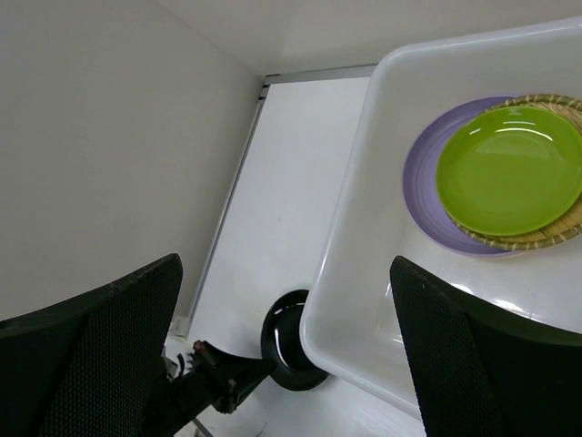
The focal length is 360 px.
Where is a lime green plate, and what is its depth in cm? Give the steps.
Location: (507, 177)
Edge pixels: (508, 107), (508, 235)
Apparent span = 235 - 107 = 128 px
True span ≈ 14.8 cm
Distance = focal length × true span / apparent span = 360 × 14.8 / 128 = 41.6 cm
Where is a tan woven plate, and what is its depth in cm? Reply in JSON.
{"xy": [565, 228], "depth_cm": 35.2}
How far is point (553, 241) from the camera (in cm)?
35.3
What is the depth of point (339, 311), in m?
0.447
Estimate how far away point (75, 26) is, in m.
0.569
